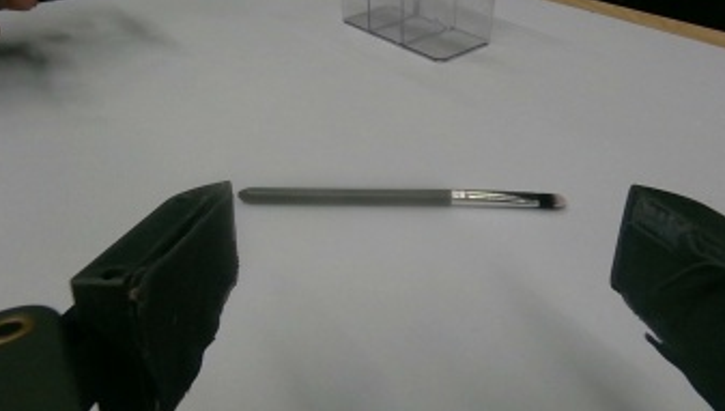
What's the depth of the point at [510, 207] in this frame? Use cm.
21.9 centimetres
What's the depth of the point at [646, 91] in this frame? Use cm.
29.8 centimetres
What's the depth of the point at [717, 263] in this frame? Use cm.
6.5 centimetres
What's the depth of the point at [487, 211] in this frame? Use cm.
21.8 centimetres
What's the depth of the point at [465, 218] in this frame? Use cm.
21.5 centimetres
